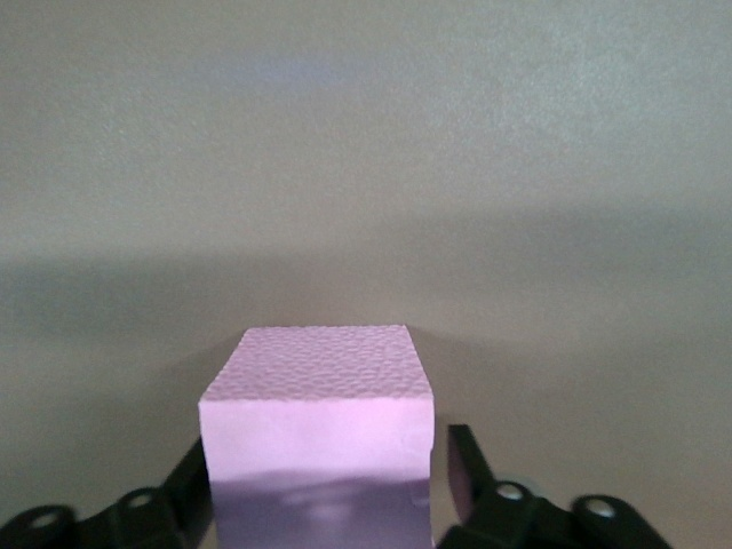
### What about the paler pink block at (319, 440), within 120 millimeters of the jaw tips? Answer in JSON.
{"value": true}

